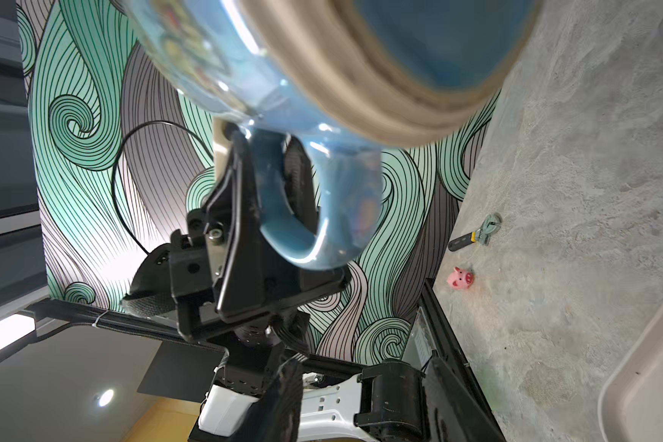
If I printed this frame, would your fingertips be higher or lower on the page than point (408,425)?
In the frame, the fingertips appear higher than point (408,425).
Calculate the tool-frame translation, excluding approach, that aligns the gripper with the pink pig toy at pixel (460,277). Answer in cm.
It's 17 centimetres to the right and 18 centimetres down in the gripper's frame.
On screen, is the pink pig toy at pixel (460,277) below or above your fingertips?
In the picture, the pink pig toy at pixel (460,277) is above the fingertips.
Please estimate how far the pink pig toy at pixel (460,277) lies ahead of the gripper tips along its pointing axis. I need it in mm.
I'd say 292 millimetres.
